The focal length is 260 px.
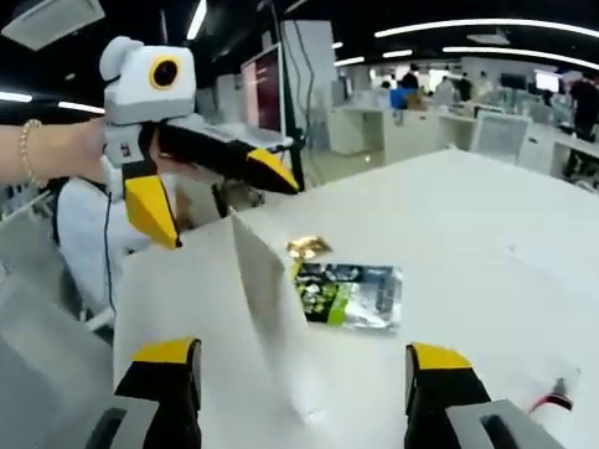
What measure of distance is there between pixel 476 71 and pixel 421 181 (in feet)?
16.84

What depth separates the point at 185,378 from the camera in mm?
74

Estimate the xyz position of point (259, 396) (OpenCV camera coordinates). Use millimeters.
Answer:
(-38, 164, 210)

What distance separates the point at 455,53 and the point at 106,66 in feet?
19.09

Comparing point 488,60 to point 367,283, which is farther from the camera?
point 488,60

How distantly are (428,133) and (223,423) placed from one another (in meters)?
2.72

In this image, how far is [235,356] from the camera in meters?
0.26

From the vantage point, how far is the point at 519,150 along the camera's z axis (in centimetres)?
126.1

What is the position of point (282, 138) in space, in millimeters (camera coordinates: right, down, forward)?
(-42, -208, 608)

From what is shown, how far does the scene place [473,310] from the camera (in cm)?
25.2

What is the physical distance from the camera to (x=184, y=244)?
50.3cm

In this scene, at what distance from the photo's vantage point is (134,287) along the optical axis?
0.39m

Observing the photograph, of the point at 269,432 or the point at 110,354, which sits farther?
the point at 110,354

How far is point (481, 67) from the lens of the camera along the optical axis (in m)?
3.44

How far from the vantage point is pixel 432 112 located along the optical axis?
2180mm

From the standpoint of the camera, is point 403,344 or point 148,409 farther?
point 403,344

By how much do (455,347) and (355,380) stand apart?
4.40 inches

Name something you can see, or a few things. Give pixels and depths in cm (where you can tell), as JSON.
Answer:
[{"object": "red band", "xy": [554, 392]}, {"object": "white squeeze tube", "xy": [274, 299], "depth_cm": 10.6}, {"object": "white table", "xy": [486, 237], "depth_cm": 37.3}, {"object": "green sachet", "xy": [351, 292], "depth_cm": 31.9}, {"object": "mesh chair", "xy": [9, 367]}, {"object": "gold wrapper", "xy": [306, 247], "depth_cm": 43.2}]
